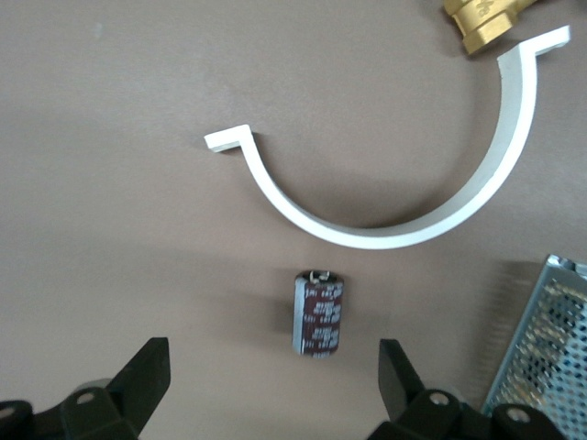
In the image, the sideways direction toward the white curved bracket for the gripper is right.
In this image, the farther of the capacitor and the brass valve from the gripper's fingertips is the brass valve.
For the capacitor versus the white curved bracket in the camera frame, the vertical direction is down.
